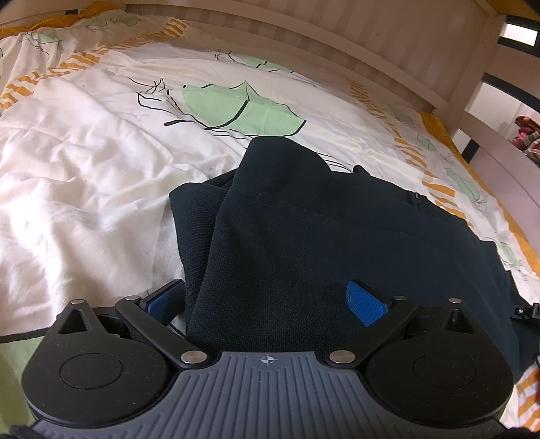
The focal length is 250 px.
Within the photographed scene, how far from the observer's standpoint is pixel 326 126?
17.56 inches

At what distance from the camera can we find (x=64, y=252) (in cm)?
9.9

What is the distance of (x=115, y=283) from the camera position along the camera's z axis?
0.368 feet

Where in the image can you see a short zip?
(416,199)

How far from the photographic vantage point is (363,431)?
35 mm

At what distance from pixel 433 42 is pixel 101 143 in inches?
57.74

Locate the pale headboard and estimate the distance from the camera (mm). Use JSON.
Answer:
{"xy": [337, 36], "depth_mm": 866}

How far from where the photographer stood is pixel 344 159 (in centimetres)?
35.5

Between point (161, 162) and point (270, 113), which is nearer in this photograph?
point (161, 162)

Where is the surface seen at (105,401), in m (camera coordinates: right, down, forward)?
(-0.037, 0.040, 0.037)

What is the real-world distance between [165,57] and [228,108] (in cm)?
37.0

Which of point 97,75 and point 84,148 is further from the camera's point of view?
point 97,75

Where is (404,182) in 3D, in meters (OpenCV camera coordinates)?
(0.244, -0.078, 0.394)

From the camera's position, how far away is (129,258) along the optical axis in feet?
0.420

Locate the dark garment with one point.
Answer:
[303, 236]

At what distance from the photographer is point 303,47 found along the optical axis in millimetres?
941

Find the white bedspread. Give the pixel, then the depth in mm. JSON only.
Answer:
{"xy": [84, 168], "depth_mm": 165}

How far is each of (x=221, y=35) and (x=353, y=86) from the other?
0.613 m

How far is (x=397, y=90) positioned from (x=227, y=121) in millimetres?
1145

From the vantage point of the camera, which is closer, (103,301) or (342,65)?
(103,301)

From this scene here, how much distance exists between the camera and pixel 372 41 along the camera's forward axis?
0.881 m
